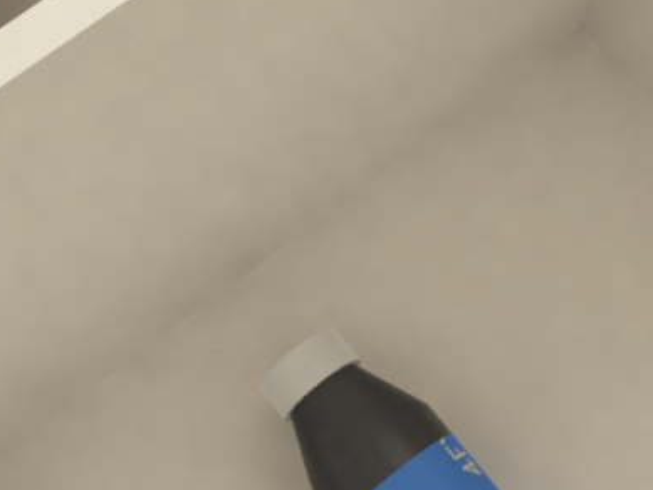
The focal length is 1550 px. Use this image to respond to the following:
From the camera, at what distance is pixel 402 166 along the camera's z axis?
0.532 meters

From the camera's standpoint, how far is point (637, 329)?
51.3 cm

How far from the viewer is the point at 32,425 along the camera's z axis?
49.7 centimetres

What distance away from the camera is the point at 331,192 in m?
0.510

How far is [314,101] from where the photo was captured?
0.430m
